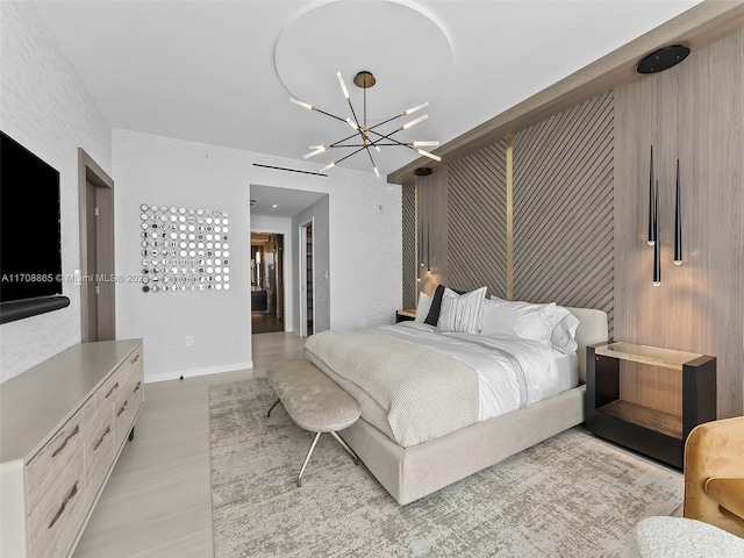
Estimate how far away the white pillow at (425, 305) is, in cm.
410.2
